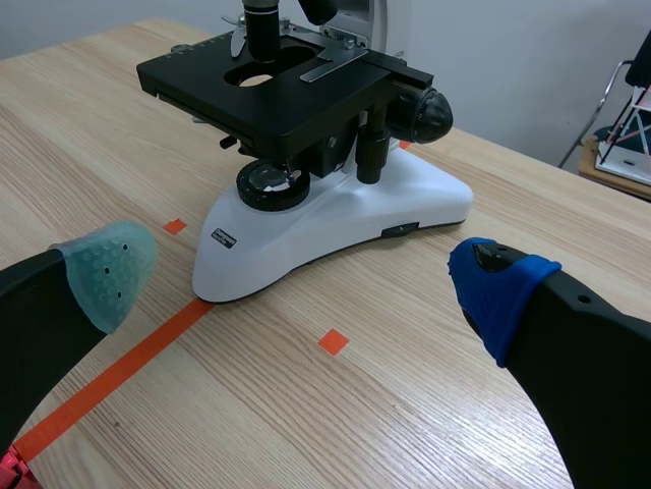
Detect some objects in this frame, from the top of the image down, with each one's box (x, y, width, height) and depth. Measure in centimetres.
1. black and white microscope: [137, 0, 336, 303]; 23.8 cm
2. orange tape square: [164, 219, 22, 15]; 42.4 cm
3. orange tape strip: [14, 298, 200, 165]; 29.0 cm
4. orange tape square: [318, 329, 31, 27]; 33.9 cm

